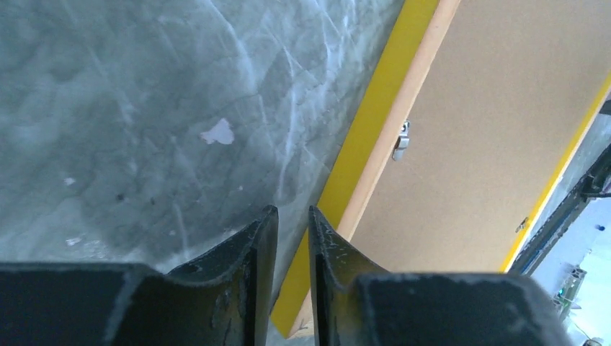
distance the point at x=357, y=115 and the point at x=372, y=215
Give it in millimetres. 59 mm.
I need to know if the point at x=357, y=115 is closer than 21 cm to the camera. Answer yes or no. Yes.
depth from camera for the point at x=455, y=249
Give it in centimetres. 27.1 cm.
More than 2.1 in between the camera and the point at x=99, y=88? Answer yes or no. Yes.
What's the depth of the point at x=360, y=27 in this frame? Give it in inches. 5.6 in.
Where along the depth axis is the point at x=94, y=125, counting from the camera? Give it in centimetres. 9.8 cm.
